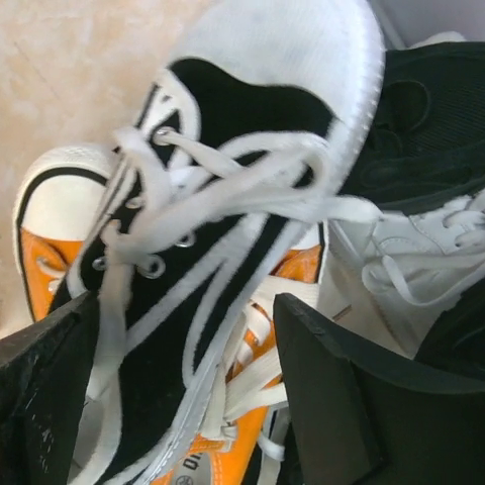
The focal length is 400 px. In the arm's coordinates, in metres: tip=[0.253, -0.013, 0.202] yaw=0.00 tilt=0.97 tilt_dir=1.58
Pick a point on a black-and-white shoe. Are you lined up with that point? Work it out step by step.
Black-and-white shoe: at (218, 141)
Where the gripper would land if it went straight down: (188, 299)
Offset right in the image ≈ 0.011 m
Offset up in the image ≈ 0.057 m
Image right, in the arm's axes = (cos(yaw), sin(yaw)) = (cos(0.00), sin(0.00)) = (1.000, 0.000)
Image up, in the arm's axes = (-sin(yaw), cos(yaw)) = (0.000, 1.000)
Move = offset right × image right + offset up × image up = 0.011 × (1.000, 0.000) + 0.057 × (0.000, 1.000) = (0.011, 0.057) m
New position = tip + move = (0.253, -0.013) + (0.011, 0.057) = (0.264, 0.044) m
Distance to move = √(0.011² + 0.057²) = 0.058 m
Lined up (within 0.02 m)? 0.058 ≥ 0.02, so no
